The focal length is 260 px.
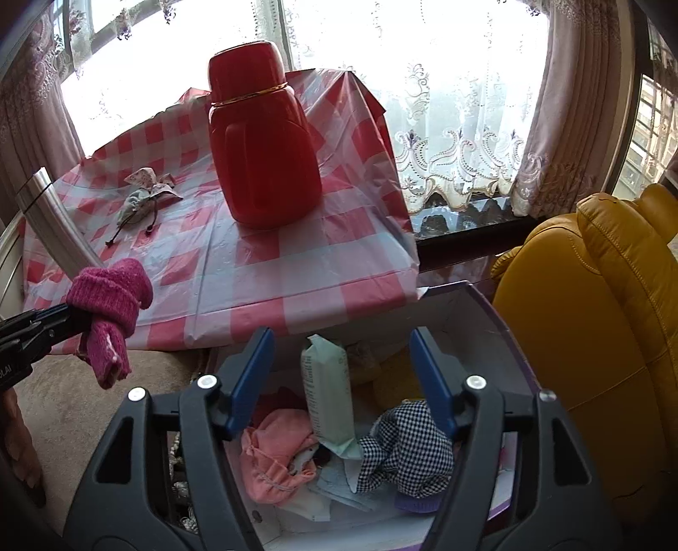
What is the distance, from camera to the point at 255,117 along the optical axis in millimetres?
229

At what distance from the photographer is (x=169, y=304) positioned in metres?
0.255

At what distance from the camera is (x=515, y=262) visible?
53.5 cm

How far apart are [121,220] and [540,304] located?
87.7 cm

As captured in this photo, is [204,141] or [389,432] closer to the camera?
[389,432]

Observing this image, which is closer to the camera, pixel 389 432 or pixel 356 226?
pixel 389 432

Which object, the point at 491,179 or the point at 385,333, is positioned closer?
the point at 385,333

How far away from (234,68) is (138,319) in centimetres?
30.9

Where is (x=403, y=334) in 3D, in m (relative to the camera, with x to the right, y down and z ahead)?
(0.080, 0.094, 0.331)

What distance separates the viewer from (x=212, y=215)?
1.203 feet

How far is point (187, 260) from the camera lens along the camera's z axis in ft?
0.994

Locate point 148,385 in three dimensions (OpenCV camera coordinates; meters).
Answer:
(-0.182, 0.114, 0.173)

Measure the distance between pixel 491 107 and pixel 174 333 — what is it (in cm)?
109.8

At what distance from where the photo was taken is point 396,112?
0.711 meters

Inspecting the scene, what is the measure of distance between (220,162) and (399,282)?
0.786 ft

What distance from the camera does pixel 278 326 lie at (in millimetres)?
230

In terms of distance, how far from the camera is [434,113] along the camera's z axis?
72.1cm
